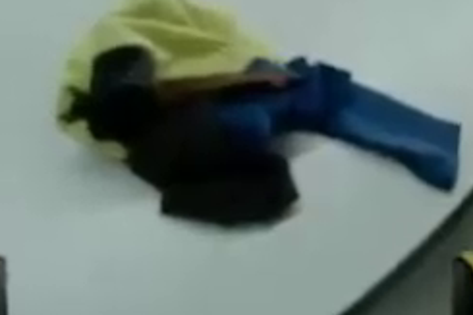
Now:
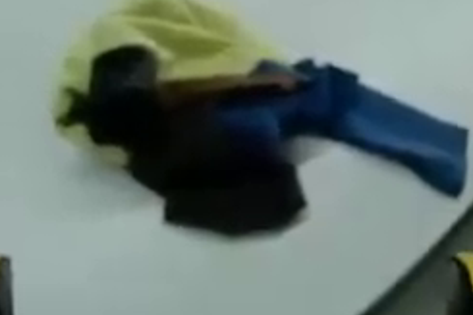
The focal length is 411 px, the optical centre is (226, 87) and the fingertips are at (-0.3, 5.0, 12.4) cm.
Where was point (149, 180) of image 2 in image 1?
[147, 174]
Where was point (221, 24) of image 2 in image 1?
[217, 24]
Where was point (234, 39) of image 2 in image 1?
[230, 39]
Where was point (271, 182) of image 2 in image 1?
[264, 176]
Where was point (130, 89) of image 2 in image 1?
[129, 86]
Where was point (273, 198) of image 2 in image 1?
[266, 191]
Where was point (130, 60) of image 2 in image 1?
[128, 59]
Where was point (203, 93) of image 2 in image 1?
[199, 91]
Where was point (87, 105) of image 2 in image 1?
[88, 102]
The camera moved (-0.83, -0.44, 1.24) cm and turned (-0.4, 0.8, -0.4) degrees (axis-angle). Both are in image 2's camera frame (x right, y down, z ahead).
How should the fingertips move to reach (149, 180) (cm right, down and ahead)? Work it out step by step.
Match in image 1: (147, 174)
Lens distortion: small
Corrected for the turn = (147, 174) rotated by (0.4, -0.8, 0.4) degrees = (141, 171)
Parallax in y = 171 − 180 = -9 px, too small to triangulate
Depth ≈ 28.5 cm
Right of the camera ≈ -5.5 cm
Down from the camera ≈ 6.6 cm
Offset = (right, down, depth) − fingertips = (-5.5, 6.6, 28.5) − (-0.3, 5.0, 12.4) = (-5.2, 1.6, 16.1) cm
If I closed now, would that point be between the fingertips? no
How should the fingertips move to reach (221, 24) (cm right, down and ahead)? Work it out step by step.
Match in image 1: (217, 24)
Lens distortion: small
Corrected for the turn = (217, 24) rotated by (0.4, -0.8, 0.4) degrees = (212, 21)
Parallax in x = 212 − 221 = -9 px, too small to triangulate
Depth ≈ 34.9 cm
Right of the camera = (x − centre x) × depth ÷ focal length = (221 − 226) × 34.9 ÷ 411 = -0.4 cm
Down from the camera = (y − centre y) × depth ÷ focal length = (24 − 87) × 34.9 ÷ 411 = -5.3 cm
Offset = (right, down, depth) − fingertips = (-0.4, -5.3, 34.9) − (-0.3, 5.0, 12.4) = (-0.1, -10.3, 22.5) cm
If I closed now, would that point be between the fingertips? no
